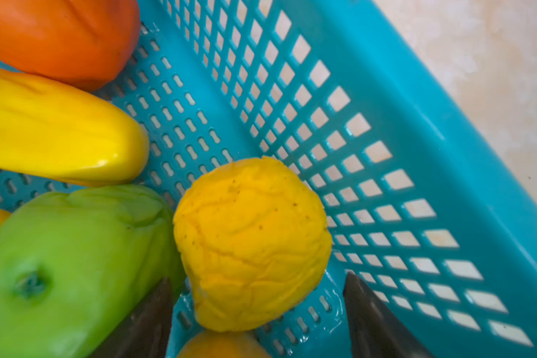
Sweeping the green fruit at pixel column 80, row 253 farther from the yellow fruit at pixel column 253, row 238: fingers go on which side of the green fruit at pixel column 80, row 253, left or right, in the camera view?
Right
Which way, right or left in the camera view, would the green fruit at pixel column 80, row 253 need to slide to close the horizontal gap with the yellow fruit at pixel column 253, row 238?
Right
